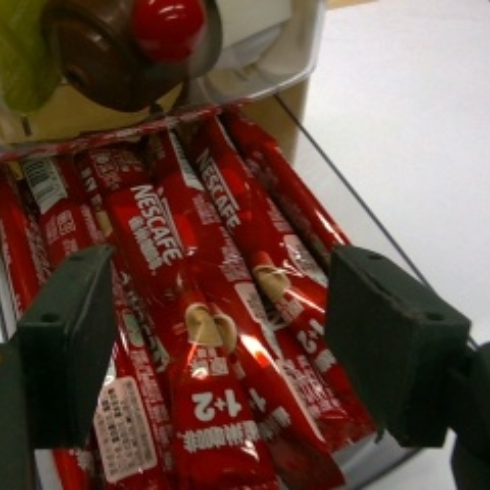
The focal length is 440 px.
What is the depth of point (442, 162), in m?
0.28
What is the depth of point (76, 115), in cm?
14.1
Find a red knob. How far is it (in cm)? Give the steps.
Location: (168, 21)
Edge pixels: (133, 31), (205, 31)
Apparent span = 205 − 133 = 72 px
True span ≈ 1.6 cm
Distance = focal length × true span / apparent span = 440 × 1.6 / 72 = 9.8 cm
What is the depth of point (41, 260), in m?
0.15
